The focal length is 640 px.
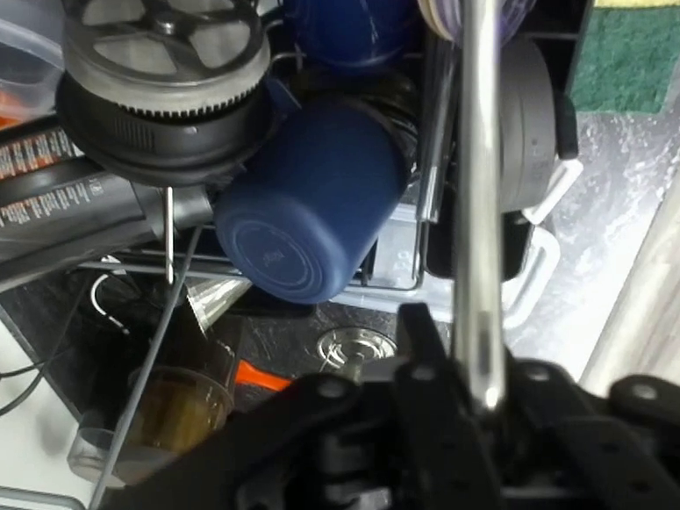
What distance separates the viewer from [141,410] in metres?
0.645

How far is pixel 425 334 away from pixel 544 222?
0.458 m

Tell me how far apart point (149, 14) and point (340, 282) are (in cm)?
16.7

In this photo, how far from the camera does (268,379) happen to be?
87.3cm

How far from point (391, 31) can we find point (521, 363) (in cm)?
22.5

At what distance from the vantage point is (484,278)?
148mm

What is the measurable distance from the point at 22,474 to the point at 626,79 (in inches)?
28.44

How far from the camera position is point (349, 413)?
0.115m

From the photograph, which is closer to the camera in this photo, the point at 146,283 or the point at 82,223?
the point at 82,223

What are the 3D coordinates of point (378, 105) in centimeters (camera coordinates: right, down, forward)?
(2.4, -9.2, 39.9)

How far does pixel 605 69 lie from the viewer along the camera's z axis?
439mm

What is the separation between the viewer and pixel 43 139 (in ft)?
1.237

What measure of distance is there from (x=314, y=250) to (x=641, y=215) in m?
0.341

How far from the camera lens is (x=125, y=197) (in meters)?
0.389

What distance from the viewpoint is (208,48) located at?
0.289 metres

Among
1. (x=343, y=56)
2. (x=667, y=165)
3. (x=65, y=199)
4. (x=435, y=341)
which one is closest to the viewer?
(x=435, y=341)

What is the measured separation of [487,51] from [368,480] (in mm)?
98

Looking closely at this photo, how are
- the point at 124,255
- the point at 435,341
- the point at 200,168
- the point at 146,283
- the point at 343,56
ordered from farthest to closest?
the point at 146,283 → the point at 124,255 → the point at 343,56 → the point at 200,168 → the point at 435,341

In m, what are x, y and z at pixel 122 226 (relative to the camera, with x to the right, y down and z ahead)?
(-0.136, -0.018, 0.402)

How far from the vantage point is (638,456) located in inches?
3.75

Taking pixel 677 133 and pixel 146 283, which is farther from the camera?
pixel 146 283

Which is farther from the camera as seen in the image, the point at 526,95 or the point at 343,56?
the point at 343,56

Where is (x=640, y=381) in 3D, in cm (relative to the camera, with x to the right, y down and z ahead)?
(5.8, 2.4, 12.4)
